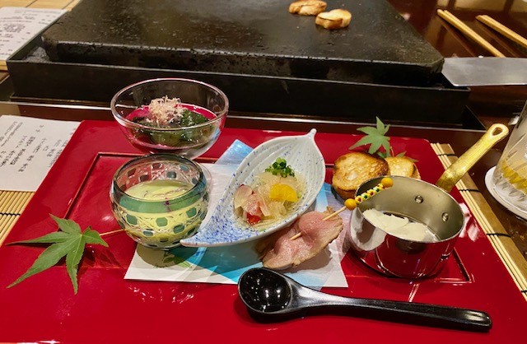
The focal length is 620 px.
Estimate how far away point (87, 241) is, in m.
0.413
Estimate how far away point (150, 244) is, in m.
0.414
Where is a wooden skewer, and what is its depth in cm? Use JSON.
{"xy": [356, 200], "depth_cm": 41.9}
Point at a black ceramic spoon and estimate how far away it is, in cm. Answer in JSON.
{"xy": [302, 298], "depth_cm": 39.1}
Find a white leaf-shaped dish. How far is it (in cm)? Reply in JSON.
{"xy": [245, 175], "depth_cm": 48.3}
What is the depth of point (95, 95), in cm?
62.3
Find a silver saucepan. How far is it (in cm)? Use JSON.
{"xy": [421, 211], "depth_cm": 45.5}
